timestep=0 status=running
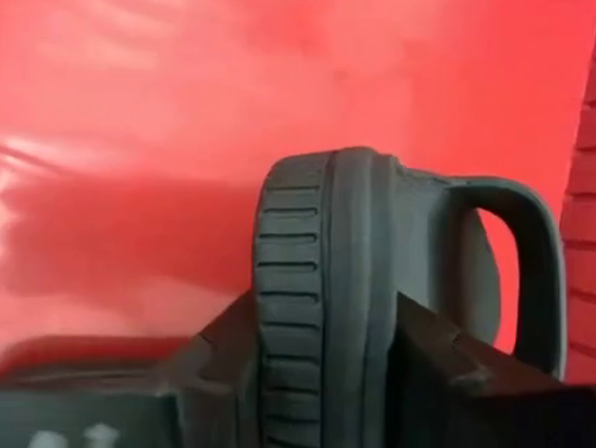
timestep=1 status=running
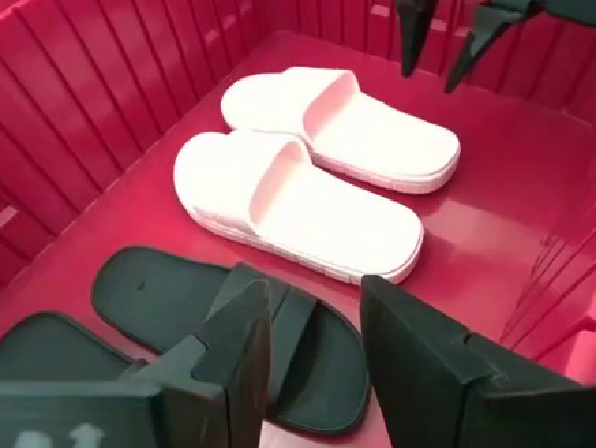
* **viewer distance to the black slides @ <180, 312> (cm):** 34.0
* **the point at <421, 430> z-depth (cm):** 7.3
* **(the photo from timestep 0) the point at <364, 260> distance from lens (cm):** 7.4
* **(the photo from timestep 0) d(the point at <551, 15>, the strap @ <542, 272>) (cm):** 20.8
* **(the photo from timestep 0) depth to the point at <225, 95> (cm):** 21.3
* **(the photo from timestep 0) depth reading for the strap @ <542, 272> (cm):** 16.8
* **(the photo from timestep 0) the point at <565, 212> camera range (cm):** 30.2
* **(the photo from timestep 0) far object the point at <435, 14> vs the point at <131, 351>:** point at <435, 14>
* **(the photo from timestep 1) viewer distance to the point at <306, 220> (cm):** 38.0
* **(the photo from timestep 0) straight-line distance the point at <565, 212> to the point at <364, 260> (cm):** 28.3
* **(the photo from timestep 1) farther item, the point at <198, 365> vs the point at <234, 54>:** point at <234, 54>
